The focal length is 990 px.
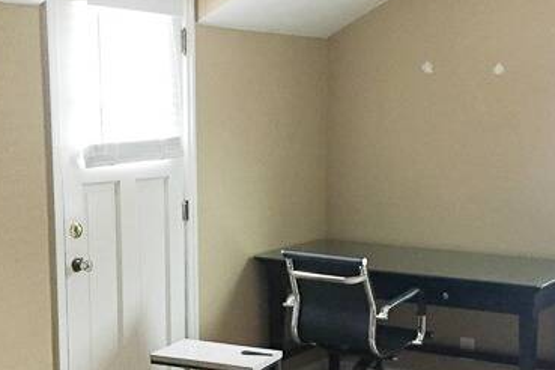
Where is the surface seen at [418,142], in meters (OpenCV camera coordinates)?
(0.76, -0.23, 5.30)

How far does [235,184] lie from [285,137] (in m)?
0.47

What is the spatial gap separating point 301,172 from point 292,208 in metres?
0.21

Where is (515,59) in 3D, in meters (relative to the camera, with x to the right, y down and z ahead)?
(1.19, -0.63, 4.96)

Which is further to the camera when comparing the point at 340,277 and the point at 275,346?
the point at 275,346

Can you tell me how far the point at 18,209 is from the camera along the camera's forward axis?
3.85 m

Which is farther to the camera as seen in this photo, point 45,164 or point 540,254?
point 540,254

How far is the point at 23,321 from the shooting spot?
3889 mm

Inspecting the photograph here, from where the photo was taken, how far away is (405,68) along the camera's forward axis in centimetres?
529

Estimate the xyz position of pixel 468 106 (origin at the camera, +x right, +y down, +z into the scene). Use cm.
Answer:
(99, -41, 513)

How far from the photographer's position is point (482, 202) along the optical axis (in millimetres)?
5126

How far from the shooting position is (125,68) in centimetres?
429

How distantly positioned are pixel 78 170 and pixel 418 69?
2.00 m

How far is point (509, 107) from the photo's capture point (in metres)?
5.00

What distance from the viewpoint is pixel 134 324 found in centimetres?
443

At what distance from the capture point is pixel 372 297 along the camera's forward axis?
4322 mm

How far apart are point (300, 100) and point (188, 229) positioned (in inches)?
43.3

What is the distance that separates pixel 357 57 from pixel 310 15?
490mm

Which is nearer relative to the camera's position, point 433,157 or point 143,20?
point 143,20

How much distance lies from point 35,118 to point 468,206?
2.32 m

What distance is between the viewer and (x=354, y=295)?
171 inches
